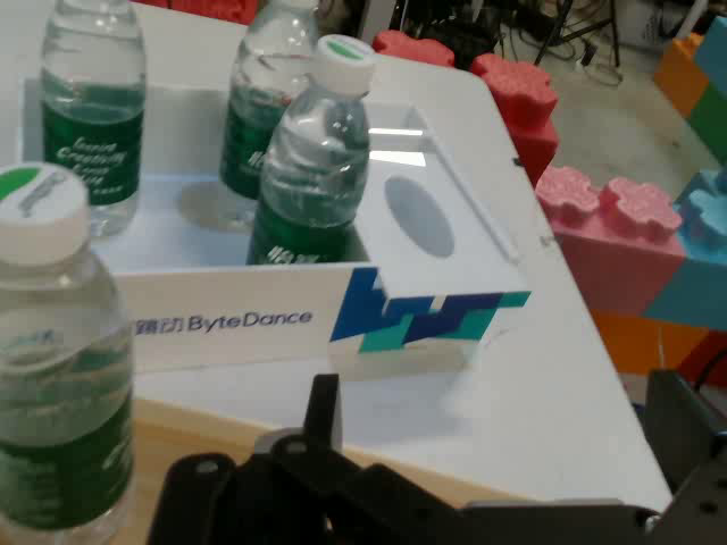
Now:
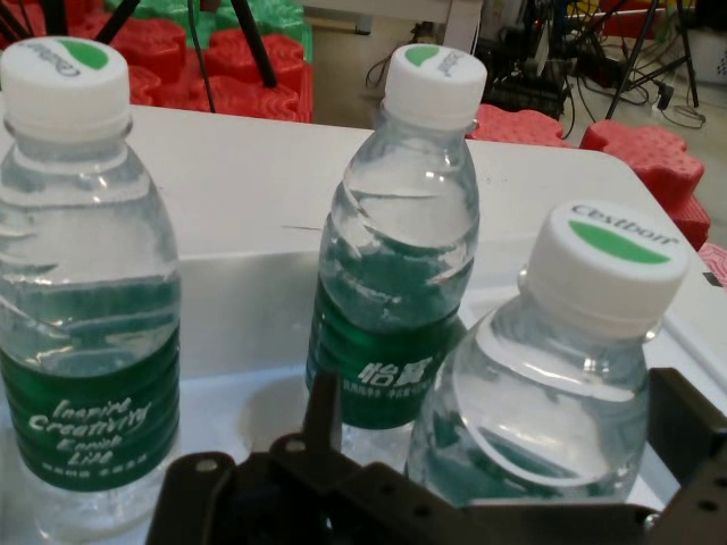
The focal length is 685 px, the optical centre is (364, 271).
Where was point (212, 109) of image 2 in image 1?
[170, 7]
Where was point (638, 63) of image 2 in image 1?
[570, 20]
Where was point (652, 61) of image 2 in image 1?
[583, 20]
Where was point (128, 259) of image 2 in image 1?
[121, 60]
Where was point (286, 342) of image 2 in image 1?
[210, 156]
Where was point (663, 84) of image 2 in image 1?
[590, 42]
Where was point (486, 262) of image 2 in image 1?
hidden
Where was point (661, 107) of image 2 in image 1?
[584, 63]
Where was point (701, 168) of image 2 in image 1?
[555, 100]
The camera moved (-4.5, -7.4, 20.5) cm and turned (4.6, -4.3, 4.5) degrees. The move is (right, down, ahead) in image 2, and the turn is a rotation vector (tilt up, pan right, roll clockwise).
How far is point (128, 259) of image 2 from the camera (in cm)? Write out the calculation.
In image 1: (121, 60)
Lens distortion: small
Corrected for the turn = (121, 60) rotated by (-4.6, 4.3, -4.5) degrees = (169, 140)
Parallax in y = 140 − 259 = -119 px
Pixels from centre = 140 − 271 = -131 px
Depth = (focal length × move down − pixels from centre × move ahead) ÷ parallax = (685 × (-7.4) − (-131) × 20.5) ÷ (-119) = (-5069 − (-2685.5)) ÷ (-119) = -2383.5 ÷ (-119) = 20.0 cm
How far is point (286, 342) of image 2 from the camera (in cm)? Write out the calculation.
In image 1: (210, 156)
Lens distortion: small
Corrected for the turn = (210, 156) rotated by (-4.6, 4.3, -4.5) degrees = (258, 223)
Parallax in y = 223 − 342 = -119 px
Pixels from centre = 223 − 271 = -48 px
Depth = (focal length × move down − pixels from centre × move ahead) ÷ parallax = (685 × (-7.4) − (-48) × 20.5) ÷ (-119) = (-5069 − (-984)) ÷ (-119) = -4085 ÷ (-119) = 34.3 cm
